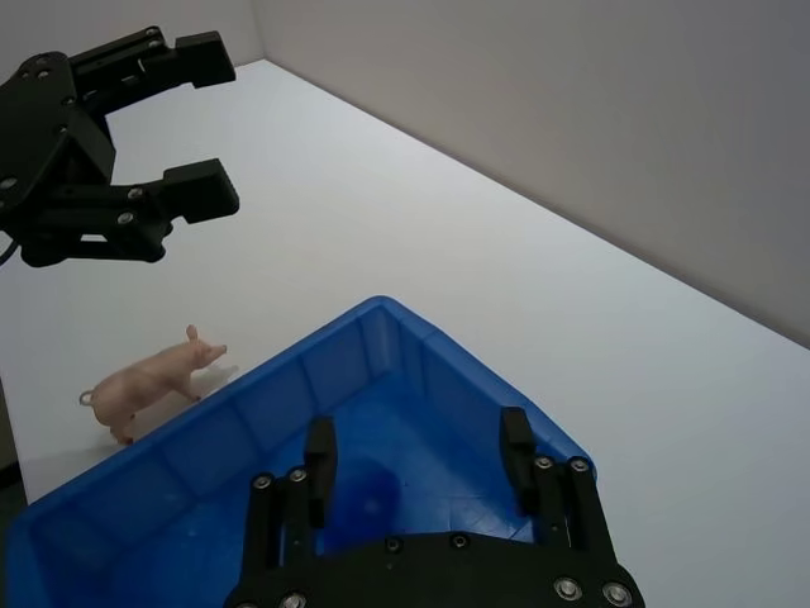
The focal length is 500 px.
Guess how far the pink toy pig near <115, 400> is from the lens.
32.5 centimetres
